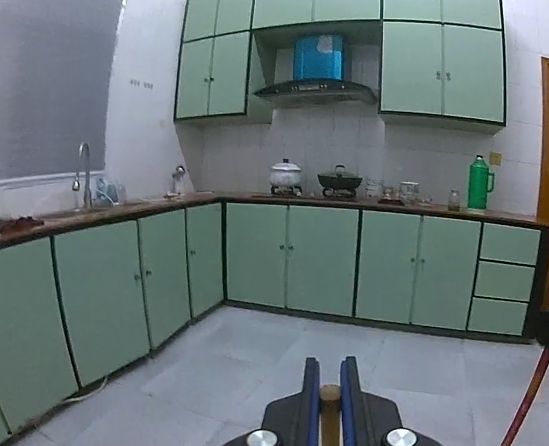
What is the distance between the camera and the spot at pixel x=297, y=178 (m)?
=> 2.55
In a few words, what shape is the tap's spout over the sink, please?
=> A curved, upside-down U.
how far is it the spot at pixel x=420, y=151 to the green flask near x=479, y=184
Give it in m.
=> 0.64
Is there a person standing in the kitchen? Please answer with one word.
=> No
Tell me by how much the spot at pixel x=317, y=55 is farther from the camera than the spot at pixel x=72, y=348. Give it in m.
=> 1.03
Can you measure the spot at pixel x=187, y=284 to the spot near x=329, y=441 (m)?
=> 2.15
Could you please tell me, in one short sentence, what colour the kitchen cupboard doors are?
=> The cupboard doors are pale green.
